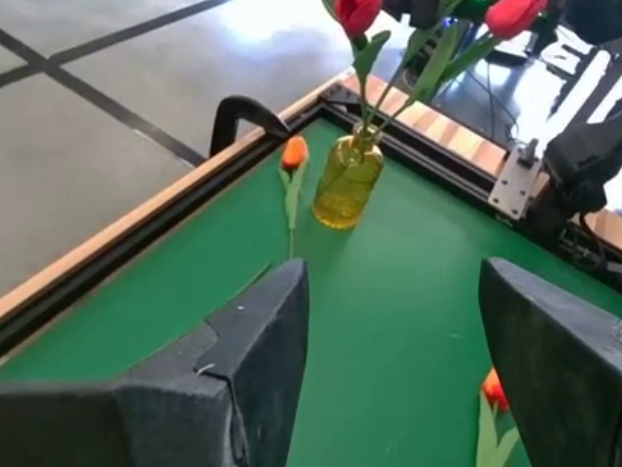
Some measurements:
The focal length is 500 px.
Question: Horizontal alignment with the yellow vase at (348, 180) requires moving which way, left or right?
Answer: It's left for the yellow vase at (348, 180).

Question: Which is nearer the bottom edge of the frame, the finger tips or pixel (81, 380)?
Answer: Pixel (81, 380) is nearer the bottom of the frame than the finger tips.

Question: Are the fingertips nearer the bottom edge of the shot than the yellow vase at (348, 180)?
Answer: Yes.

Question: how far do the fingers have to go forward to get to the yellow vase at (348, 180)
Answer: About 433 millimetres.

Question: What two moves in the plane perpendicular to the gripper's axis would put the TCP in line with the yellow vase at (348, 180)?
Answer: Go 13 millimetres to the left and 117 millimetres down.

